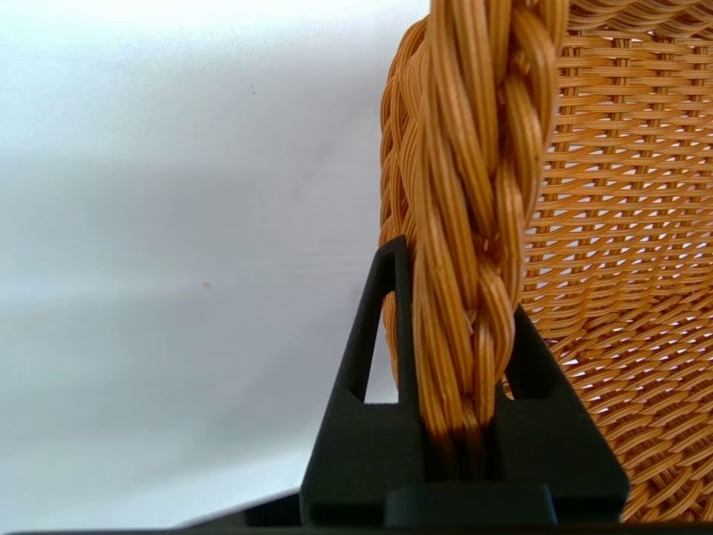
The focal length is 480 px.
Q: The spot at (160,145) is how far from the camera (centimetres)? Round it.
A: 21 centimeters
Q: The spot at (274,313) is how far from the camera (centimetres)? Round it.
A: 25 centimeters
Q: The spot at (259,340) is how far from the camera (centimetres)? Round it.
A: 25 centimeters
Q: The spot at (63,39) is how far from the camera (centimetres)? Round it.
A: 18 centimeters
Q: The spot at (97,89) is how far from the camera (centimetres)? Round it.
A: 19 centimeters
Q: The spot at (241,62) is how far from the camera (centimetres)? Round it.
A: 21 centimeters
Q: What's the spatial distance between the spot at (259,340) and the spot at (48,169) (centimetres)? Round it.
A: 12 centimeters
